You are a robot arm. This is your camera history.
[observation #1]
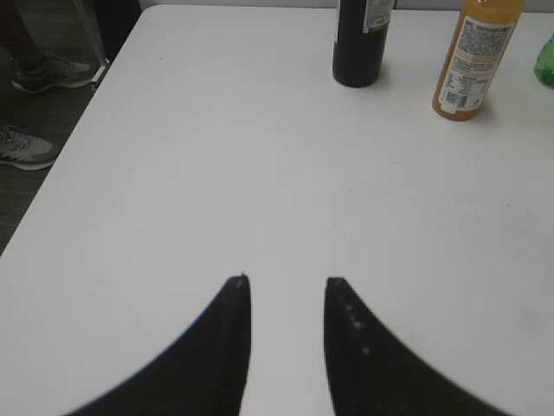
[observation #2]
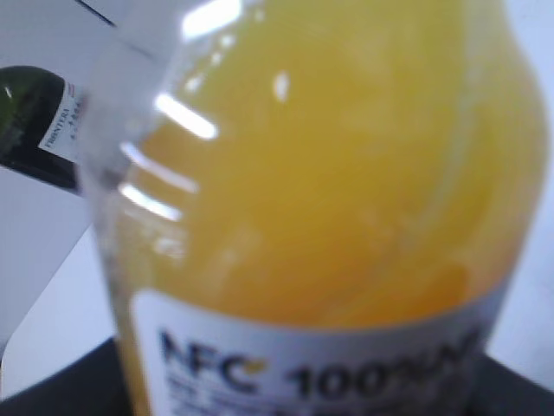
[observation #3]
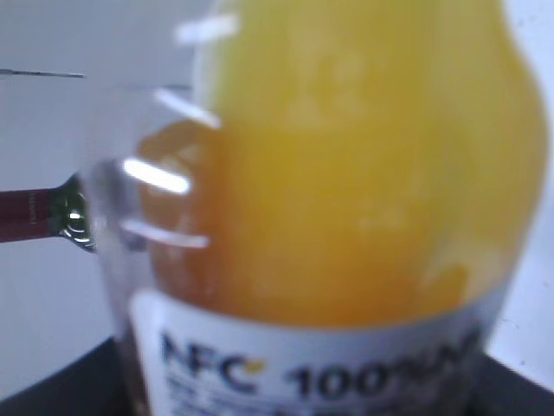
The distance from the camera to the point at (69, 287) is 43.9 centimetres.
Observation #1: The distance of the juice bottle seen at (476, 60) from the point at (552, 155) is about 12.5 centimetres.
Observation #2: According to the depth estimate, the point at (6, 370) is 46.5 centimetres from the camera.
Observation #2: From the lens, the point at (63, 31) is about 38.0 centimetres away.
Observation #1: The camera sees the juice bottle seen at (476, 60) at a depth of 41.9 centimetres.
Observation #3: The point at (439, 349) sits 8.1 centimetres from the camera.
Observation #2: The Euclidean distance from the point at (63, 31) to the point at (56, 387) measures 38.9 centimetres.
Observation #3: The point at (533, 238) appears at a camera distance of 16.8 centimetres.
